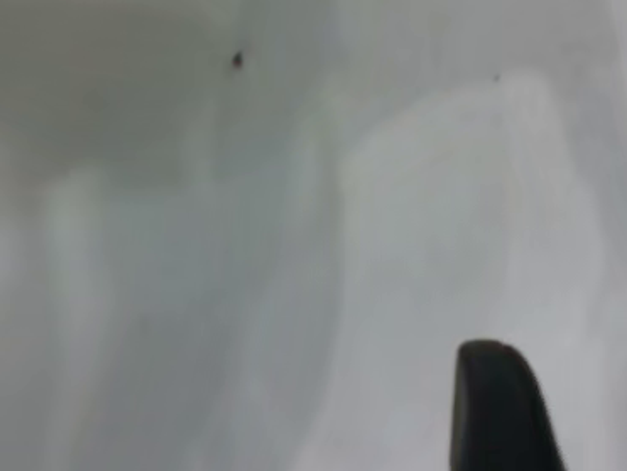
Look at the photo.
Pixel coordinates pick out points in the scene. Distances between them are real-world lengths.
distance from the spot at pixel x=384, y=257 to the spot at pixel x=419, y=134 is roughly 5.1 centimeters
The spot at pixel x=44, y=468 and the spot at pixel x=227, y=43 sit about 13.4 centimeters from each other.
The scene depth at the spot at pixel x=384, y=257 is 37.3 centimeters.
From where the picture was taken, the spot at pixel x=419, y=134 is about 38.9 centimeters away.
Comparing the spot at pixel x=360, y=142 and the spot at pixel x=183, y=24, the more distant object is the spot at pixel x=360, y=142.
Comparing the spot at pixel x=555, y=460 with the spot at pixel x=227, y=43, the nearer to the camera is the spot at pixel x=555, y=460.
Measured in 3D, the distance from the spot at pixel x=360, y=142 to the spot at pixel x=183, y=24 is 8.8 centimeters.
